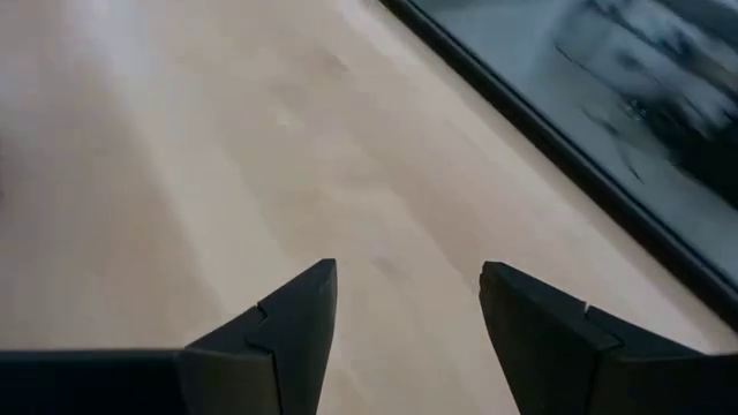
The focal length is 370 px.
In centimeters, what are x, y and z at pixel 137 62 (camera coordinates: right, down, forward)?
(-19.2, -11.9, 30.3)

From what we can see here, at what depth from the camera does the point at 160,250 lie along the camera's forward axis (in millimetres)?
214

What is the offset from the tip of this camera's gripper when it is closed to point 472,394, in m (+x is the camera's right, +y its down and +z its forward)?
(0.044, 0.083, 0.092)

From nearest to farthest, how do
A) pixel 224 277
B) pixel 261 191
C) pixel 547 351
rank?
pixel 547 351 < pixel 224 277 < pixel 261 191

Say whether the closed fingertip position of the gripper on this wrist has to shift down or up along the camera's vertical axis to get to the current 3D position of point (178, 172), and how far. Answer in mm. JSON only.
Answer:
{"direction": "up", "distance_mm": 43}

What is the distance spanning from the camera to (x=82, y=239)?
20.8cm

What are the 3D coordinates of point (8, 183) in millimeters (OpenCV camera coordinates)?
(-215, -15, 219)

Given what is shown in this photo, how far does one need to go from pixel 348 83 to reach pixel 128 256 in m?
0.23

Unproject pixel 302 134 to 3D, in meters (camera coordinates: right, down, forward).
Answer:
(-0.054, -0.058, 0.293)

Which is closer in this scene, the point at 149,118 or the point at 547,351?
the point at 547,351

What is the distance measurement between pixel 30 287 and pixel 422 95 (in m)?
0.32

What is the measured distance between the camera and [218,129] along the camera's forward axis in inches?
10.95

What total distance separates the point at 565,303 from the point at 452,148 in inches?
10.12

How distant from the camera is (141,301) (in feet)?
0.64

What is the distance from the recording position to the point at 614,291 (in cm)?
26.3

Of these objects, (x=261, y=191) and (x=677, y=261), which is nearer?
(x=261, y=191)

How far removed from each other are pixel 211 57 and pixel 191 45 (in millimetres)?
23

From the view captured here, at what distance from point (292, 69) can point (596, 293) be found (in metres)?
0.31

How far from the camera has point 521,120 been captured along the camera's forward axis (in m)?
0.36

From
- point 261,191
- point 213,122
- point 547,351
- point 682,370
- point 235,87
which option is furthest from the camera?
point 235,87

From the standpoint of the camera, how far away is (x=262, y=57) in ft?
1.12

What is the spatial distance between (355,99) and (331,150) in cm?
7.0

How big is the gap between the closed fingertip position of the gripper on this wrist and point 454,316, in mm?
133

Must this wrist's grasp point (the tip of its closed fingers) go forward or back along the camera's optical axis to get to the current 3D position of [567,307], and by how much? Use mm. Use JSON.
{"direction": "back", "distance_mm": 36}

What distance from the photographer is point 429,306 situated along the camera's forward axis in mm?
228

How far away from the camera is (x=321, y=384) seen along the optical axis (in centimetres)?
8.9
